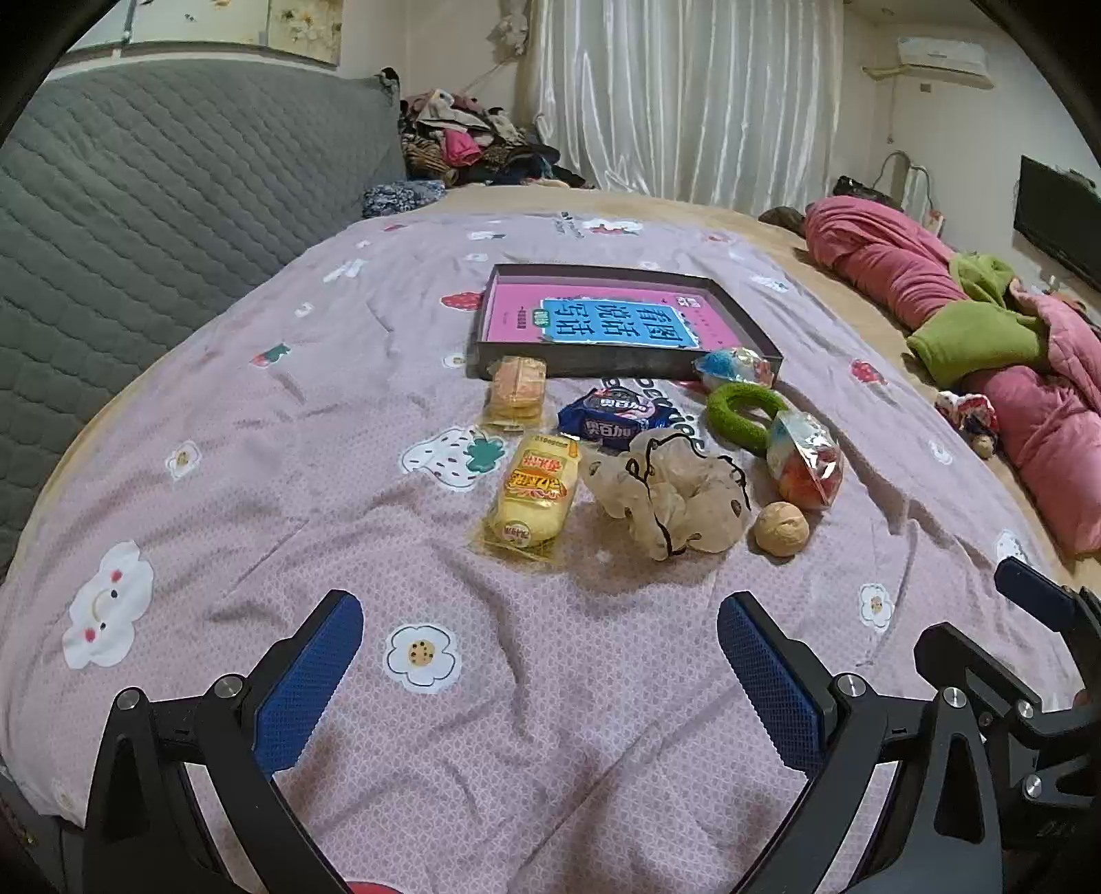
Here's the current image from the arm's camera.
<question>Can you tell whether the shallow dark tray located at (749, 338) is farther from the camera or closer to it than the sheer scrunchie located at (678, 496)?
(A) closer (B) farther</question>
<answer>B</answer>
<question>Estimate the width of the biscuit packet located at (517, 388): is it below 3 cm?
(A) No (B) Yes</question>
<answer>A</answer>
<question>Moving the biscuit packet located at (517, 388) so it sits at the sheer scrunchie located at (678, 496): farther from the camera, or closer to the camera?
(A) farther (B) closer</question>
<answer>B</answer>
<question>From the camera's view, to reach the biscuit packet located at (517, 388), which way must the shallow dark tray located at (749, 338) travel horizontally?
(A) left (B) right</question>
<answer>A</answer>
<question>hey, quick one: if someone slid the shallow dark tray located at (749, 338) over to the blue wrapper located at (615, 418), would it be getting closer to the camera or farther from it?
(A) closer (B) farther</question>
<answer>A</answer>
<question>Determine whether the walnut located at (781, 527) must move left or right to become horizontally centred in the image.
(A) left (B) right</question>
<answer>A</answer>
